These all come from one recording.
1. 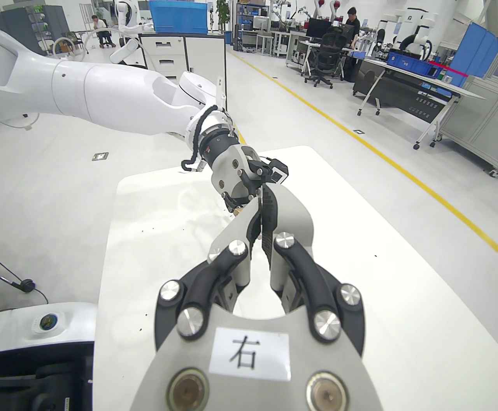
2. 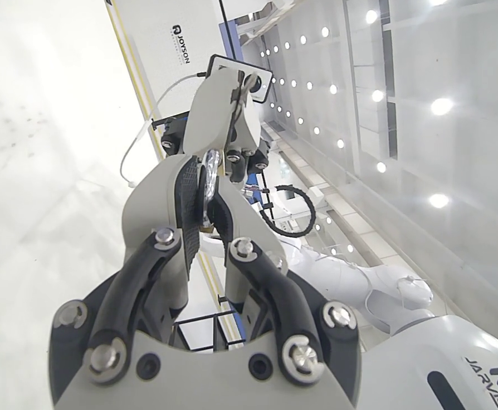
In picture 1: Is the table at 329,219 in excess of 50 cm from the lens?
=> no
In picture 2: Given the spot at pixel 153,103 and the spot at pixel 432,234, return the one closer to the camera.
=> the spot at pixel 153,103
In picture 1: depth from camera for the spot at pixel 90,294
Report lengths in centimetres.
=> ~90.9 cm
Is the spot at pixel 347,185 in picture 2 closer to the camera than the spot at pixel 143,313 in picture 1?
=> no
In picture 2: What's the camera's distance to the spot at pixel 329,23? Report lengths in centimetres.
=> ~926.4 cm
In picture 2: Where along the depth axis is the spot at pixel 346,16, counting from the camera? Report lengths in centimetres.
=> ~884.5 cm
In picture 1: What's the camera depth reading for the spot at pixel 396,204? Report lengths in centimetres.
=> ~145.3 cm
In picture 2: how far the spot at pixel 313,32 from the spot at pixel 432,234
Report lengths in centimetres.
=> ~810.9 cm
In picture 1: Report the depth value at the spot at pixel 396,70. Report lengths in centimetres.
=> ~222.1 cm
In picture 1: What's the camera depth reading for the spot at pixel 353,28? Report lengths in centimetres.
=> ~380.9 cm
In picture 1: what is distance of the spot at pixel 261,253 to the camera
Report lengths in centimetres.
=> ~35.8 cm
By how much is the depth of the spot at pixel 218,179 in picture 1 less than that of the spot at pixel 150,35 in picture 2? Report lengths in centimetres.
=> 227.8 cm
